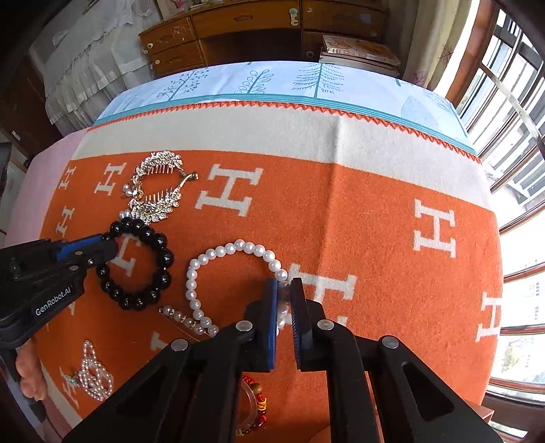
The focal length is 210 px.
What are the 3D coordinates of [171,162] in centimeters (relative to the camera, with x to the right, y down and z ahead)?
(-10.2, -6.7, 16.6)

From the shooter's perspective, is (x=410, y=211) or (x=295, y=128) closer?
(x=410, y=211)

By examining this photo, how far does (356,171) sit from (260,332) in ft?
0.455

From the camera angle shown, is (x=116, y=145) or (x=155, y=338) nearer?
(x=155, y=338)

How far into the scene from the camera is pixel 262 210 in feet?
0.492

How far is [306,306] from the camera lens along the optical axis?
91 mm

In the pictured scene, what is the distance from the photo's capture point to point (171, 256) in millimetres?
139

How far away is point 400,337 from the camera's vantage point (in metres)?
0.113

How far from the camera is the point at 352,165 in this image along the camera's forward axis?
0.157m

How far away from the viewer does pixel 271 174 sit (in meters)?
0.160

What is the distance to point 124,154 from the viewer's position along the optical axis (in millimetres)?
192

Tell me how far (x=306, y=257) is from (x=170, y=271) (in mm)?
101

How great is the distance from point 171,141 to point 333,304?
0.217 meters

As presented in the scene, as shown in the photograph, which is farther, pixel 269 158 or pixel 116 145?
pixel 116 145

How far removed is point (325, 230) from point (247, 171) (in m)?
0.078

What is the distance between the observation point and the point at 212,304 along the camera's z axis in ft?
0.428

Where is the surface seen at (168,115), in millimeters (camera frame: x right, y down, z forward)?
(-144, -152, 206)

